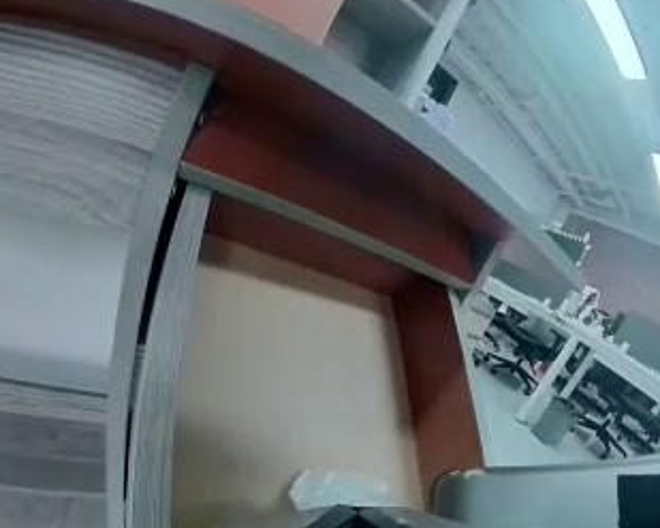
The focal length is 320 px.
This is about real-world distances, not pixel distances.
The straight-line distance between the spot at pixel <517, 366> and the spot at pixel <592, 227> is 328 centimetres.
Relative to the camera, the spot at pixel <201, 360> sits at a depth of 16 centimetres.
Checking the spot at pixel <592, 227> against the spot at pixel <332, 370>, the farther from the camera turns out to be the spot at pixel <592, 227>.
